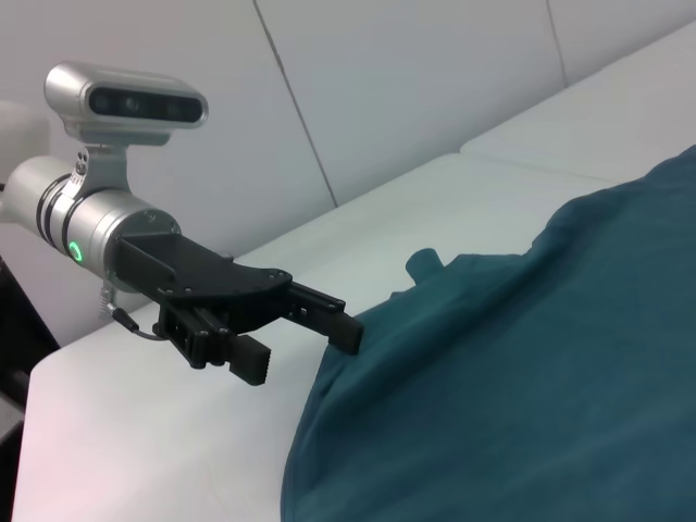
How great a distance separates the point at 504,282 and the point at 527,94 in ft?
1.798

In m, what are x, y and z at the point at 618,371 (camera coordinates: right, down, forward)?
(0.158, 0.064, 0.399)

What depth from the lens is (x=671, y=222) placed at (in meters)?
0.526

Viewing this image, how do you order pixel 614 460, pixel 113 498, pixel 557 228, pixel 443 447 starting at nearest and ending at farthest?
pixel 614 460, pixel 443 447, pixel 113 498, pixel 557 228

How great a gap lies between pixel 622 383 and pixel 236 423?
0.284 metres

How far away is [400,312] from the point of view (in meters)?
0.536

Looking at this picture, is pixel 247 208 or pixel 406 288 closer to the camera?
pixel 406 288

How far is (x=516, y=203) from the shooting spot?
2.238ft

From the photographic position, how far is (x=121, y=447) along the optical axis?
1.797 ft

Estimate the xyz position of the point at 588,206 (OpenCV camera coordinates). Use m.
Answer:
(0.206, -0.051, 0.581)

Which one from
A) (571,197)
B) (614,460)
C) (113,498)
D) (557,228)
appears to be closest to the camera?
(614,460)

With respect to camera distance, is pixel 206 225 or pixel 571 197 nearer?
pixel 571 197

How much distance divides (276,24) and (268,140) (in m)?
0.143

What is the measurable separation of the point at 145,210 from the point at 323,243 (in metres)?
0.386

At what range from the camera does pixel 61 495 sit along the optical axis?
51.6cm

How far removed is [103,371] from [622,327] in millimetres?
524

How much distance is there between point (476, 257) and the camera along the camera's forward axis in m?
0.578

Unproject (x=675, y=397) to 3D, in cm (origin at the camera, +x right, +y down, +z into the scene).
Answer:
(17.6, 7.3, 36.4)

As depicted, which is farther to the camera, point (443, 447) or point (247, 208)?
point (247, 208)

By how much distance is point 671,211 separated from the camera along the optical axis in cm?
53.9

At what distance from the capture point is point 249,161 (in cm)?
86.3

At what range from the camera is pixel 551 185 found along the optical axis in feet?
2.264

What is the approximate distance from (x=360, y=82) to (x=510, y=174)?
9.90 inches
